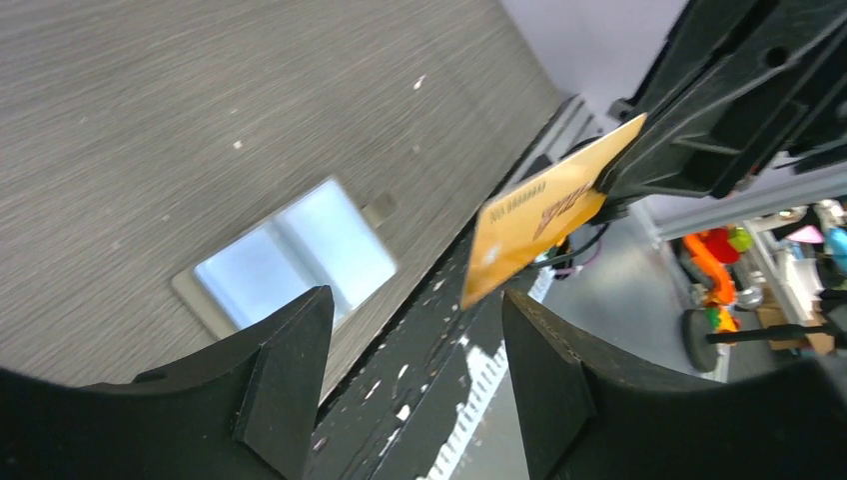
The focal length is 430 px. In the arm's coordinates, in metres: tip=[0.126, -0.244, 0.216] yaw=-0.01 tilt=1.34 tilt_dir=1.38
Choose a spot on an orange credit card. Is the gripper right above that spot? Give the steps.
Orange credit card: pixel (530, 215)
Spot straight below the gripper: (238, 358)
Error right in the picture ≈ 0.022 m
Error up in the picture ≈ 0.022 m
Picture right, in the arm's axes = (cos(yaw), sin(yaw)) = (cos(-0.01), sin(-0.01)) = (1.000, -0.010)
Picture up, in the arm's axes = (-sin(yaw), cos(yaw)) = (0.010, 1.000)
Move = error right · picture right + error up · picture up = 0.022 · (1.000, -0.010) + 0.022 · (0.010, 1.000) = (0.022, 0.022) m
Goal = tip + move = (0.126, -0.244) + (0.022, 0.022) = (0.148, -0.222) m
Distance to move = √(0.022² + 0.022²) = 0.031 m
Lined up (within 0.02 m)? 0.031 ≥ 0.02, so no
